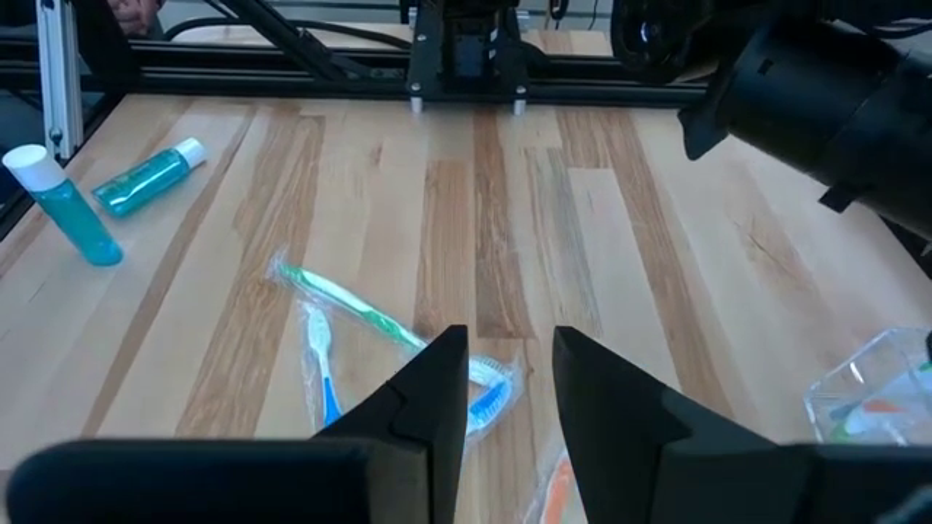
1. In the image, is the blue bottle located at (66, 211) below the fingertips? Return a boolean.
false
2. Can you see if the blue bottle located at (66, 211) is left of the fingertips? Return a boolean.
true
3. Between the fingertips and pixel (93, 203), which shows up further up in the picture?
pixel (93, 203)
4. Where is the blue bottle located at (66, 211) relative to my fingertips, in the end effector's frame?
left by 27.5 centimetres, then down by 2.1 centimetres, then forward by 20.3 centimetres
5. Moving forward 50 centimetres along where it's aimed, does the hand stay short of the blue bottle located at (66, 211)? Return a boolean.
false
